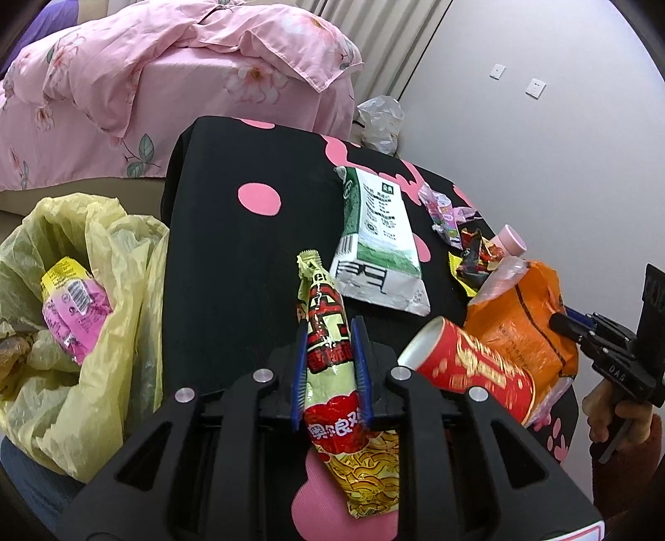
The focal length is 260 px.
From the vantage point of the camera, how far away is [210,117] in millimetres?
271

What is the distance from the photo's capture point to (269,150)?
0.266 meters

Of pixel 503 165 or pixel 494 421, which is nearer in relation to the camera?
pixel 494 421

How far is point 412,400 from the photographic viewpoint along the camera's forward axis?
0.065 m

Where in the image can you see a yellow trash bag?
(83, 291)

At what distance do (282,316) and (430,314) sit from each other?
0.433 feet

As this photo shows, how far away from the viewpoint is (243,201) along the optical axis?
0.200 metres

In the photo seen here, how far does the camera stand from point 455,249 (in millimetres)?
303

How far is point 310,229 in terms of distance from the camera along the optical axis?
0.695ft

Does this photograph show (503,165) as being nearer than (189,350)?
No

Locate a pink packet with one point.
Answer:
(75, 312)

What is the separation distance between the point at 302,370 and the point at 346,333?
0.097 feet

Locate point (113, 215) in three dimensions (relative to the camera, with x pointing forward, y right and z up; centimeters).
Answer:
(15.1, -17.8, 4.1)

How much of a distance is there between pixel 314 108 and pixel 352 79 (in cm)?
184.1

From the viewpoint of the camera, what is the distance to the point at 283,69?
0.308 m

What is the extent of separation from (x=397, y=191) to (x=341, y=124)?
1.014 feet

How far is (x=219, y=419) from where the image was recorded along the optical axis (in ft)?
0.204

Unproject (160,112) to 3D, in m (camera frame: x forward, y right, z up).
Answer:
(0.333, -0.316, 0.287)

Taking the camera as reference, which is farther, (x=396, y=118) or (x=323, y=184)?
(x=396, y=118)
